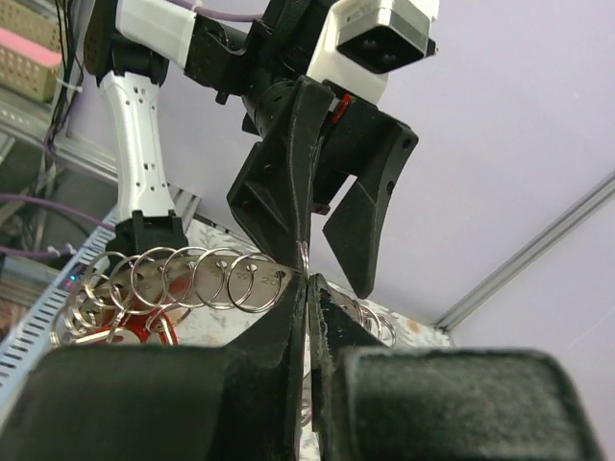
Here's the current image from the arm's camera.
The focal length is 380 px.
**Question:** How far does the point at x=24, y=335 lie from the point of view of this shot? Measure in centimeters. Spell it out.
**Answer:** forty-four centimetres

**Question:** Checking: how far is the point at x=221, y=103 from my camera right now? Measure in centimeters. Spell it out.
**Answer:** thirty-six centimetres

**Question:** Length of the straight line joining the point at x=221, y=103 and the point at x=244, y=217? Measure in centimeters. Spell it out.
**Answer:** sixteen centimetres

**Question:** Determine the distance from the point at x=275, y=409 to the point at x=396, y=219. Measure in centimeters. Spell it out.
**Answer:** eighty-three centimetres

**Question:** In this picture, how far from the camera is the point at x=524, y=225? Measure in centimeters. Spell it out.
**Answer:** eighty-six centimetres

